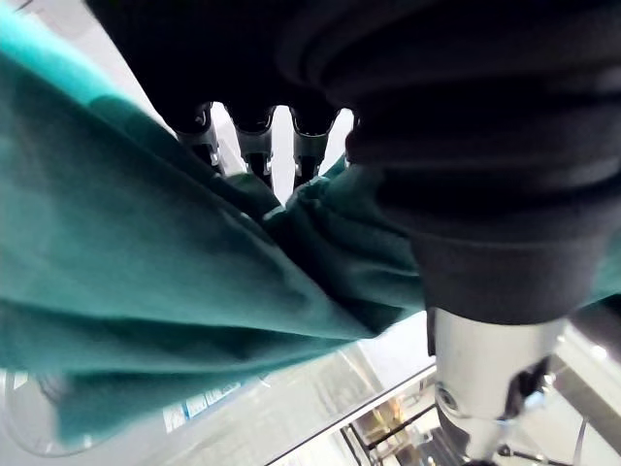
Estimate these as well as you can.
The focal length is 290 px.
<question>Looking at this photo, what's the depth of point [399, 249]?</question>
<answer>about 9.2 cm</answer>
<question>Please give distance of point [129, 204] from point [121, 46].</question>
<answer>about 4.2 cm</answer>
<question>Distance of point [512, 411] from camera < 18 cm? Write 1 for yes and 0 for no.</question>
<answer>1</answer>
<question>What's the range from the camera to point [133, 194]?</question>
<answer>about 8.8 cm</answer>
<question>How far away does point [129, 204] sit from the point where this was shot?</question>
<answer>about 8.9 cm</answer>
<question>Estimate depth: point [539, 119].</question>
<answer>about 4.5 cm</answer>
